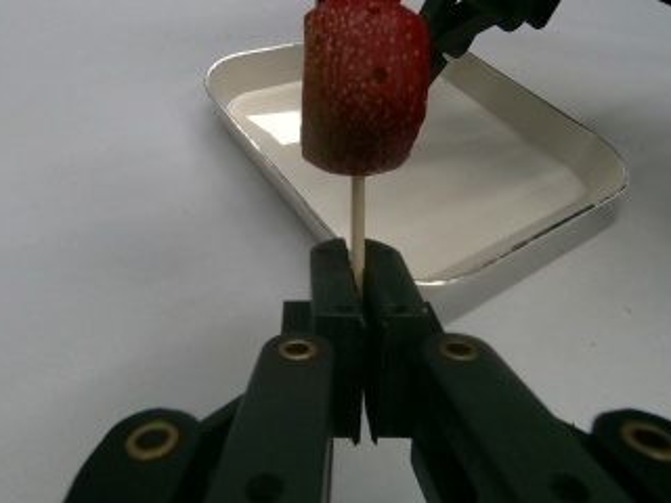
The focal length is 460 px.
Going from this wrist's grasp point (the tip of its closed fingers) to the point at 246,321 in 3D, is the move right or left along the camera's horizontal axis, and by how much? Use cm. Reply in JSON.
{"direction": "left", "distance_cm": 3.0}

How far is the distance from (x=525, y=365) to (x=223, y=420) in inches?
4.58

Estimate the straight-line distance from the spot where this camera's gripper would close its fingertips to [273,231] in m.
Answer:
0.062

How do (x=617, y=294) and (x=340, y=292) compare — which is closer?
(x=340, y=292)

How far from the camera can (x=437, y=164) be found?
0.687 feet

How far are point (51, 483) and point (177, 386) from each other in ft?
0.118

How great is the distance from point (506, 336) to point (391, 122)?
0.341 ft

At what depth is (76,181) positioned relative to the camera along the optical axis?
168mm

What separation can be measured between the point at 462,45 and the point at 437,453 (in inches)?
6.12

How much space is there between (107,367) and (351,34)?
0.107 meters

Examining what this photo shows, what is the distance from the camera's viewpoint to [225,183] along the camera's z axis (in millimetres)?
181

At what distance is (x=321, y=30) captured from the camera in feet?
0.257

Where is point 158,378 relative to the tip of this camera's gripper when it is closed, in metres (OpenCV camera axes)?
(-0.052, 0.028, 0.011)

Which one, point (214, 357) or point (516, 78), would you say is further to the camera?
point (516, 78)

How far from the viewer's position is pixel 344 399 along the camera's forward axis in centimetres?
7.8

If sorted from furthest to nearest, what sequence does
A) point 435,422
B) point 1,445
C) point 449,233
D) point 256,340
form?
1. point 449,233
2. point 256,340
3. point 1,445
4. point 435,422

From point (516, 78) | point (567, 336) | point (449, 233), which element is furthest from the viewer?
point (516, 78)

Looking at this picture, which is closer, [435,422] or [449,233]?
[435,422]

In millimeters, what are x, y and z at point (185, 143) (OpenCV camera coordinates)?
(-65, -47, 193)

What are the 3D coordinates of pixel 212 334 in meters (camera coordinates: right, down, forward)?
(-0.038, 0.025, 0.137)

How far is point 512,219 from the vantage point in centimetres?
19.5

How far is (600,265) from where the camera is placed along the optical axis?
0.189 metres

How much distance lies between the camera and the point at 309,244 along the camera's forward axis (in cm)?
16.8

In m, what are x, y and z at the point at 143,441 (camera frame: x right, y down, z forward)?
(-0.024, 0.023, 0.054)

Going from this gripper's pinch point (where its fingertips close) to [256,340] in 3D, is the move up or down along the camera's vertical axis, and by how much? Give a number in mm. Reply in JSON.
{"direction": "down", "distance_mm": 20}

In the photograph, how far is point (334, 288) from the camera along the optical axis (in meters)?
0.086
